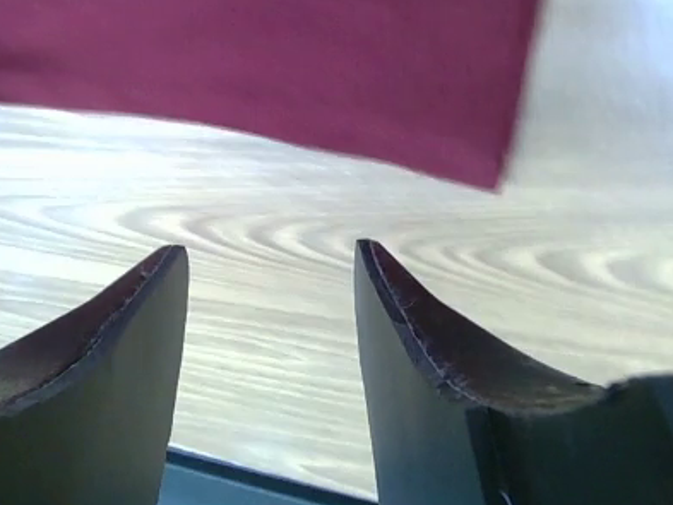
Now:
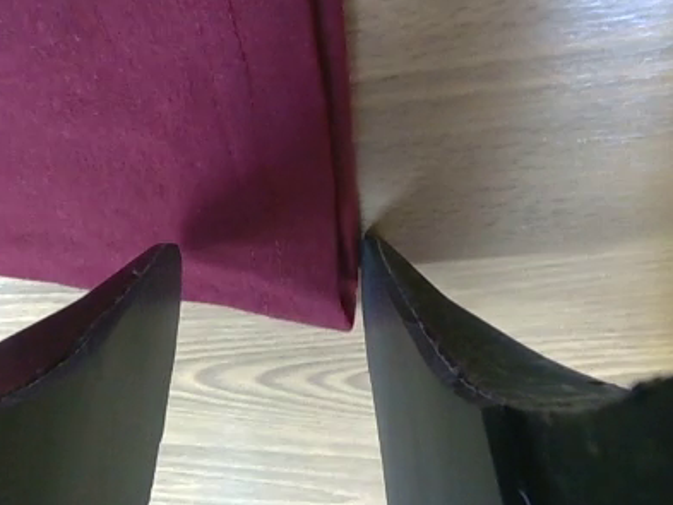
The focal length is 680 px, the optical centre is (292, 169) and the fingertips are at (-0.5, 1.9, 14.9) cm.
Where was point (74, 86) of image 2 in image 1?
out of view
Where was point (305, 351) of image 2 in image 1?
[449, 223]
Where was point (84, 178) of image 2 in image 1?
[324, 44]
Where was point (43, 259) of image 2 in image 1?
[262, 114]
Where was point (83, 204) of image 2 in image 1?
[313, 66]
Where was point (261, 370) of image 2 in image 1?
[406, 239]
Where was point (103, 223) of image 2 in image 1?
[324, 84]
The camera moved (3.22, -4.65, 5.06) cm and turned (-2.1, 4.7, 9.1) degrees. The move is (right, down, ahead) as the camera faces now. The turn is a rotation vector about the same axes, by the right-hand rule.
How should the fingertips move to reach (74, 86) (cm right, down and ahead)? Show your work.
Match in image 1: out of view, so can't triangulate
Estimated depth: about 13.4 cm
Right of the camera = (x - centre x) * depth / focal length = (74 - 292) * 13.4 / 680 = -4.3 cm
Down from the camera = (y - centre y) * depth / focal length = (86 - 169) * 13.4 / 680 = -1.6 cm
Offset = (right, down, depth) - fingertips = (-4.3, -1.6, 13.4) - (-0.5, 1.9, 14.9) = (-3.8, -3.5, -1.5) cm
Would closing now pinch that exact spot? no
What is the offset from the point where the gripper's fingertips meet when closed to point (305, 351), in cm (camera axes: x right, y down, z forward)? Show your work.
Match in image 1: (449, 223)
Lens distortion: small
With the camera's turn undone = (449, 223) rotated by (2.1, -4.7, -9.1) degrees = (396, 177)
Parallax in y = 177 - 351 = -174 px
Pixels from centre = 177 - 169 = 8 px
Depth = (focal length * move down - pixels from centre * move ahead) / parallax = (680 * (-4.65) - 8 * 5.06) / (-174) = (-3162 - 40.48) / (-174) = -3202.48 / (-174) = 18.4 cm
Right of the camera = (x - centre x) * depth / focal length = (305 - 292) * 18.4 / 680 = 0.4 cm
Down from the camera = (y - centre y) * depth / focal length = (351 - 169) * 18.4 / 680 = 4.9 cm
Offset = (right, down, depth) - fingertips = (0.4, 4.9, 18.4) - (-0.5, 1.9, 14.9) = (0.9, 3.0, 3.5) cm
Would closing now pinch that exact spot? no
